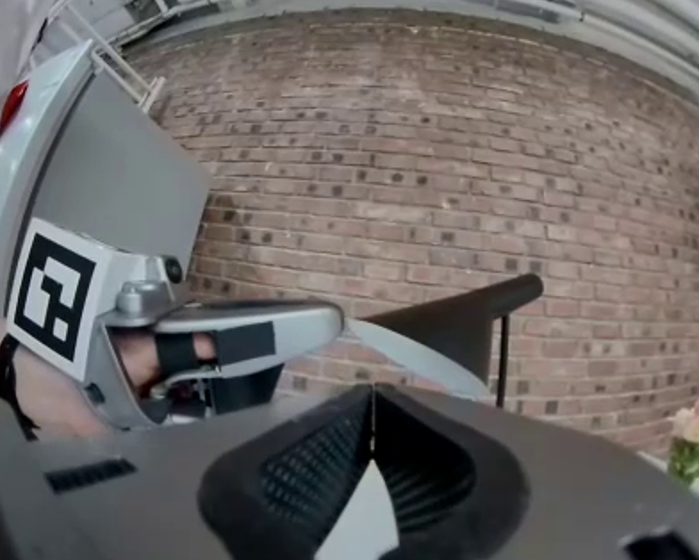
(1) If I drew a straight line from the spot at 489,8 to the spot at 287,346, how long would it be, in mm?
Solution: approx 1758mm
(2) which one closer to camera, the spot at 489,8 or the spot at 617,346?
Solution: That would be the spot at 617,346.
(3) Let me know whether the spot at 464,136 is farther from the camera than 550mm.
Solution: Yes
(4) Is the spot at 571,400 farther from the camera than the spot at 328,34, or is it the other way around?
Solution: The spot at 328,34 is the farther one.
(5) farther from camera: the spot at 466,250 than the spot at 287,346?
Solution: Yes
(6) What is the true 3D distance from the spot at 571,400 to the spot at 617,346, in mm?
Solution: They're about 238mm apart.
